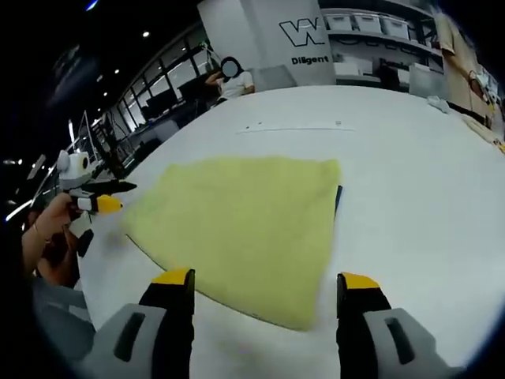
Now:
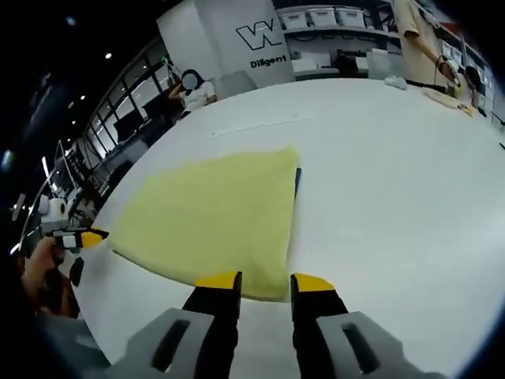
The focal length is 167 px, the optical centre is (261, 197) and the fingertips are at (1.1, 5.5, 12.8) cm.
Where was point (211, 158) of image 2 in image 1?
[242, 154]
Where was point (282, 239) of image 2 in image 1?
[319, 264]
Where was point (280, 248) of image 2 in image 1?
[315, 273]
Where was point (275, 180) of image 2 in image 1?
[314, 195]
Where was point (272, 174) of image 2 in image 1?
[310, 187]
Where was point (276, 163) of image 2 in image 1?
[316, 177]
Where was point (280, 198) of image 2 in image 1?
[318, 216]
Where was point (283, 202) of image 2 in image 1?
[322, 221]
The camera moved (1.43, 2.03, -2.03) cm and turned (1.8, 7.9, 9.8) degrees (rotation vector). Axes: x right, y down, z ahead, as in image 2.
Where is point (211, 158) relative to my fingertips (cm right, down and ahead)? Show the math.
Same point in image 1: (242, 154)
Lens distortion: small
Corrected for the turn = (242, 154) rotated by (-1.8, -7.9, -9.8) degrees = (212, 164)
Shift in y = 164 - 158 = 6 px, too small to triangulate
Depth by eye: about 32.8 cm
Right of the camera: about -10.5 cm
Down from the camera: about -8.1 cm
From the fingertips = (right, down, depth) - fingertips = (-10.5, -8.1, 32.8) - (1.1, 5.5, 12.8) = (-11.6, -13.6, 20.0) cm
Between the fingers? no
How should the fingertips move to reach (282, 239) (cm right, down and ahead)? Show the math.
Same point in image 1: (319, 264)
Lens distortion: too large to triangulate
Depth by eye: about 15.0 cm
Right of the camera: about 2.0 cm
Down from the camera: about 3.9 cm
From the fingertips = (right, down, depth) - fingertips = (2.0, 3.9, 15.0) - (1.1, 5.5, 12.8) = (0.9, -1.6, 2.2) cm
Between the fingers? no
